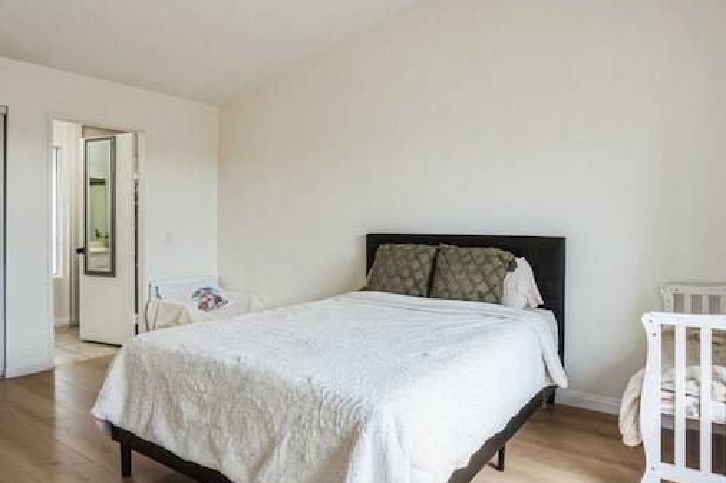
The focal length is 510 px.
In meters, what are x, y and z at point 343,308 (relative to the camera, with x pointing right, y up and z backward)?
(-0.11, -0.40, -3.10)

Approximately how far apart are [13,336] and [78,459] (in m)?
1.84

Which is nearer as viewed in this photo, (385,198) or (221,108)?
(385,198)

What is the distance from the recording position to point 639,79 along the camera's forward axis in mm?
2972

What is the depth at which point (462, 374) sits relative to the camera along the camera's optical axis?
194 cm

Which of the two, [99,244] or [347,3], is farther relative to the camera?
[99,244]

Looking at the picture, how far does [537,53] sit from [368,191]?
5.39 ft

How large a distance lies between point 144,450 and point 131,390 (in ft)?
0.86

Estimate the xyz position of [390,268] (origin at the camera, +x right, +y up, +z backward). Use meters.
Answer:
(0.20, -0.19, -3.59)

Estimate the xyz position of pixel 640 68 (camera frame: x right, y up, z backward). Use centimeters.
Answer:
(168, 105, -297)

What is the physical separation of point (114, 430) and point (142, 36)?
273 centimetres

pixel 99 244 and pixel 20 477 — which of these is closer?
pixel 20 477

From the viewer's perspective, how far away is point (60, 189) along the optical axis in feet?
18.9

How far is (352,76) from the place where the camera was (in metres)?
4.23

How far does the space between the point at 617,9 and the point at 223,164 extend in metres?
3.81

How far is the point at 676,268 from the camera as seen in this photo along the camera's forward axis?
2925 mm

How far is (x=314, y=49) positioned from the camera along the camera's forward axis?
4.35m

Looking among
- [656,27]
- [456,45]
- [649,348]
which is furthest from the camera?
[456,45]

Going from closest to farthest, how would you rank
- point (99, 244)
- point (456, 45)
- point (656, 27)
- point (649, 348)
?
point (649, 348), point (656, 27), point (456, 45), point (99, 244)

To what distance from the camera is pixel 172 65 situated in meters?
4.24

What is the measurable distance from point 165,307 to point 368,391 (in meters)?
3.43

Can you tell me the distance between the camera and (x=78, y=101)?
13.7 ft

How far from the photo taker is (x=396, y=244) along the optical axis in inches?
149
